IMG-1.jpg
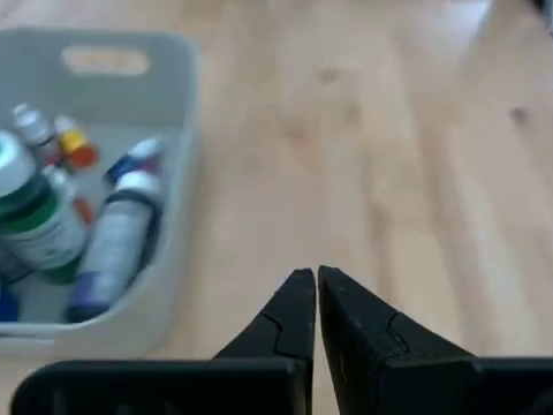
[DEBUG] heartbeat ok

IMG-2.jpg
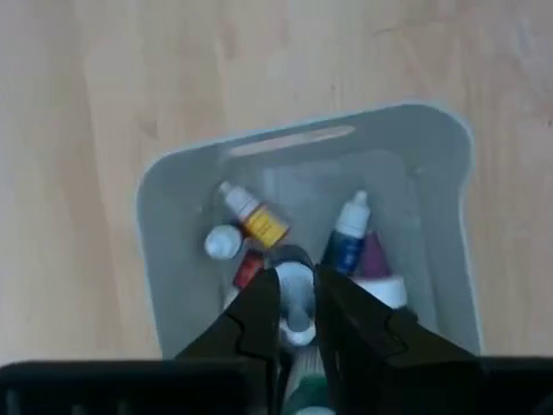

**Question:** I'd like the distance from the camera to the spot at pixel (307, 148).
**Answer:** The camera is 21.5 centimetres from the spot at pixel (307, 148).

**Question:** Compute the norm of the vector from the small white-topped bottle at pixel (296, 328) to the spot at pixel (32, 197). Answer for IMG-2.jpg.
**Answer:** ~23.9 centimetres

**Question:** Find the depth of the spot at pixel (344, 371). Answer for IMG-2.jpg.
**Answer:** Estimated at 7.8 centimetres.

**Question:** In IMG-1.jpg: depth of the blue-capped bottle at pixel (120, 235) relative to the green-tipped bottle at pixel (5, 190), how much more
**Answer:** About 4.7 centimetres.

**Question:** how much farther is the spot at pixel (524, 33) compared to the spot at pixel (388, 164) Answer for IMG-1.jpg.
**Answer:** The gap is 12.5 centimetres.

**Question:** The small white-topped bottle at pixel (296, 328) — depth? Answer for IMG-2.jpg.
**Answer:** Depth: 10.3 centimetres.

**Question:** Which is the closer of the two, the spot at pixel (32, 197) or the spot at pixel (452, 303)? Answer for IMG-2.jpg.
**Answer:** The spot at pixel (452, 303) is closer to the camera.

